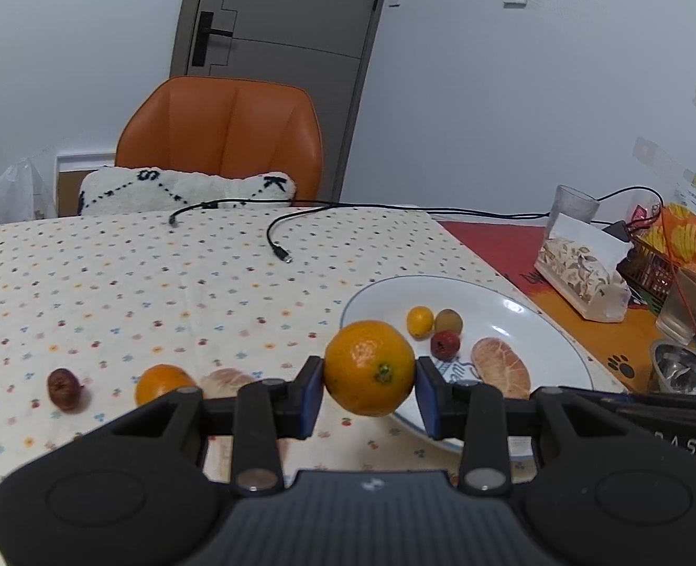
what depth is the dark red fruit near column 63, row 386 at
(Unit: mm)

Around 191 millimeters

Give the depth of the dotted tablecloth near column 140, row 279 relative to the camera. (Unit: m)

Around 0.335 meters

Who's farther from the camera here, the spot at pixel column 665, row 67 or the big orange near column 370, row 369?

The spot at pixel column 665, row 67

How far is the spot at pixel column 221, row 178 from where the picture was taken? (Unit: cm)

Around 77.9 centimeters

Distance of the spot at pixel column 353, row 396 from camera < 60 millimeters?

No

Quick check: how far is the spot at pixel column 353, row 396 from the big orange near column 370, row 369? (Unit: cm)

Around 1.3 centimeters

